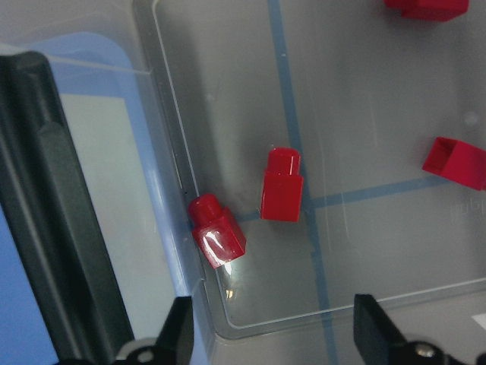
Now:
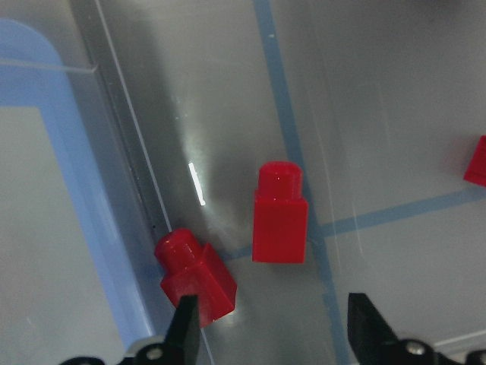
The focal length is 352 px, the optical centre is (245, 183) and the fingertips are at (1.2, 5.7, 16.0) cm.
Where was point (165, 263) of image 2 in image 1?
[195, 218]
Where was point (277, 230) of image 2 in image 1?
[279, 196]
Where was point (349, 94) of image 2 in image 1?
[341, 101]
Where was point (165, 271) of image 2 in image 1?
[195, 224]
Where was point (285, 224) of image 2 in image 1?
[286, 193]
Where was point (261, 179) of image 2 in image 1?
[270, 159]
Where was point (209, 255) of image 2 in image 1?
[227, 215]
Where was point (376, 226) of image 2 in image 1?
[354, 202]
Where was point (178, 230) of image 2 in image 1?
[205, 195]
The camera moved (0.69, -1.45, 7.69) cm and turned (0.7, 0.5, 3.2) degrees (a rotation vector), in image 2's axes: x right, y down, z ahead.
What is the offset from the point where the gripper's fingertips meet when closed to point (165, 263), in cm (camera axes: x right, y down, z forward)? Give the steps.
Match in image 1: (195, 218)
Lens distortion: small
Corrected for the turn = (195, 218) rotated by (-0.7, -0.5, -3.2) degrees = (194, 225)
Parallax in y = 225 - 263 = -38 px
Pixels from centre = 225 - 183 = 42 px
Depth = (focal length × move down - pixels from centre × move ahead) / parallax = (352 × (-1.45) - 42 × 7.69) / (-38) = (-510.4 - 322.98) / (-38) = -833.38 / (-38) = 21.9 cm
Right of the camera = (x - centre x) × depth / focal length = (165 - 245) × 21.9 / 352 = -5.0 cm
Down from the camera = (y - centre y) × depth / focal length = (263 - 183) × 21.9 / 352 = 5.0 cm
Offset = (right, down, depth) - fingertips = (-5.0, 5.0, 21.9) - (1.2, 5.7, 16.0) = (-6.2, -0.7, 5.9) cm
Between the fingers? no
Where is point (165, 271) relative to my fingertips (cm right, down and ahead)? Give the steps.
Match in image 1: (195, 224)
Lens distortion: small
Corrected for the turn = (195, 224) rotated by (-0.7, -0.5, -3.2) degrees = (194, 231)
Parallax in y = 231 - 271 = -40 px
Pixels from centre = 231 - 183 = 48 px
Depth = (focal length × move down - pixels from centre × move ahead) / parallax = (352 × (-1.45) - 48 × 7.69) / (-40) = (-510.4 - 369.12) / (-40) = -879.52 / (-40) = 22.0 cm
Right of the camera = (x - centre x) × depth / focal length = (165 - 245) × 22.0 / 352 = -5.0 cm
Down from the camera = (y - centre y) × depth / focal length = (271 - 183) × 22.0 / 352 = 5.5 cm
Offset = (right, down, depth) - fingertips = (-5.0, 5.5, 22.0) - (1.2, 5.7, 16.0) = (-6.2, -0.2, 6.0) cm
Between the fingers? no
